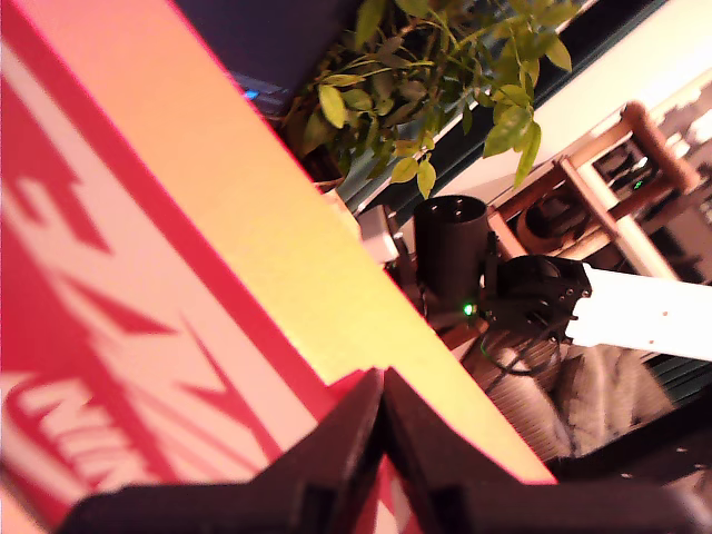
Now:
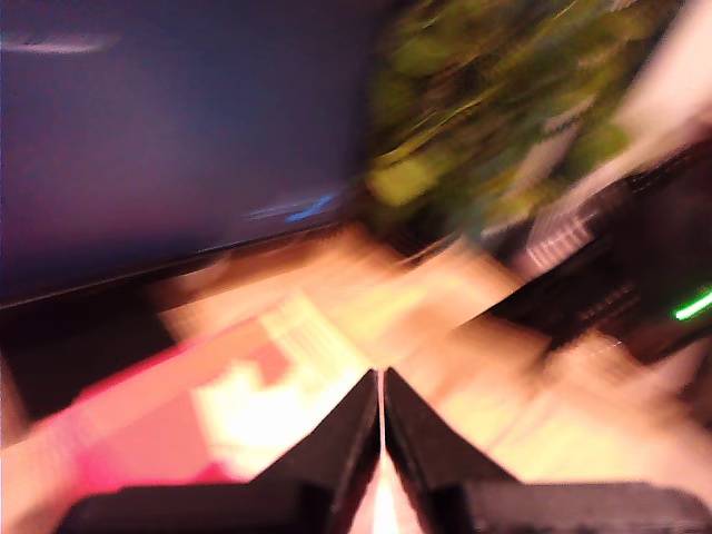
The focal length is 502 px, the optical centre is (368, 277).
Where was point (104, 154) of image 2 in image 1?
out of view
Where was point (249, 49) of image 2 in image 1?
out of view
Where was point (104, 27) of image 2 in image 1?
out of view
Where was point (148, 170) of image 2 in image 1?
out of view
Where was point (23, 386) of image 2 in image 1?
out of view
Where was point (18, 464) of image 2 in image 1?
out of view
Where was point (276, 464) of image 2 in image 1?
on the gripper
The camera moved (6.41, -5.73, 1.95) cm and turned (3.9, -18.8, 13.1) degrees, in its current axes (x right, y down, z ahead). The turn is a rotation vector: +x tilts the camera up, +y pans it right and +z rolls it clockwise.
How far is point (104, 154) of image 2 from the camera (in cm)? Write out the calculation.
Same point in image 1: out of view, so can't triangulate
Estimated depth: about 34.1 cm
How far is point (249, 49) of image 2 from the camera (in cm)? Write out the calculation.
Same point in image 1: out of view, so can't triangulate
Estimated depth: about 35.7 cm
